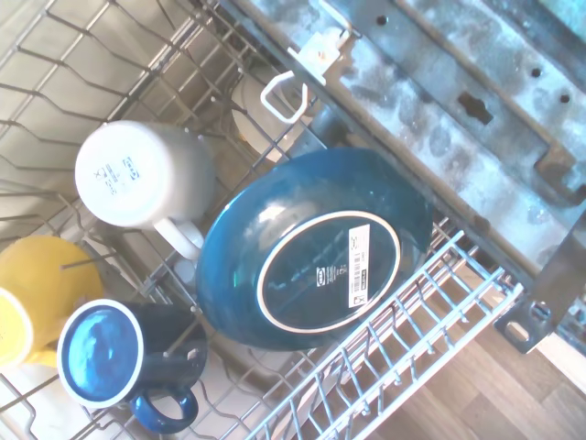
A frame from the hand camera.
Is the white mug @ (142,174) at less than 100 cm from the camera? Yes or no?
Yes.
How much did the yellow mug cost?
The photo can't tell us that.
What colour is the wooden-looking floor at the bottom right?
The floor is a greyish brown.
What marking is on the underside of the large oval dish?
It has a white sticker with a barcode on it, beside some small pale printing.
